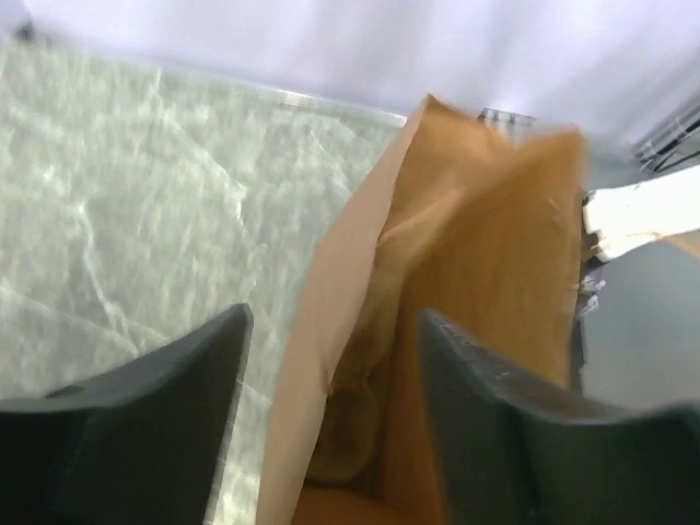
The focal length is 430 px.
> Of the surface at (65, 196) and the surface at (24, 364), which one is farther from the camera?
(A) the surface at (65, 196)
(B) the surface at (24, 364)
A
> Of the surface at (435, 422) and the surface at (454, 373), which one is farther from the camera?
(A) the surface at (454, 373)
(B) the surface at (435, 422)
B
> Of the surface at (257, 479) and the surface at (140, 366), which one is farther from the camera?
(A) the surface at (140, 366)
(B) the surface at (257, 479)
B
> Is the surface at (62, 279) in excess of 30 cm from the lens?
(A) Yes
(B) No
A
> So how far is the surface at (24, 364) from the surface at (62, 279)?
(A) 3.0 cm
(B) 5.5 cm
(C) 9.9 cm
C
